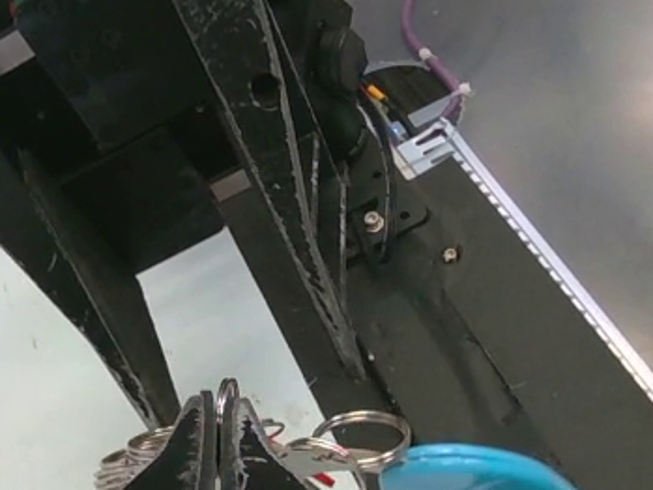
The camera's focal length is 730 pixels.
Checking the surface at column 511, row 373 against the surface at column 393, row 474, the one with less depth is the surface at column 393, row 474.
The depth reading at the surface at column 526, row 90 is 539mm.
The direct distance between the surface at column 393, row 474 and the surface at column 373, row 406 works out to 264mm.
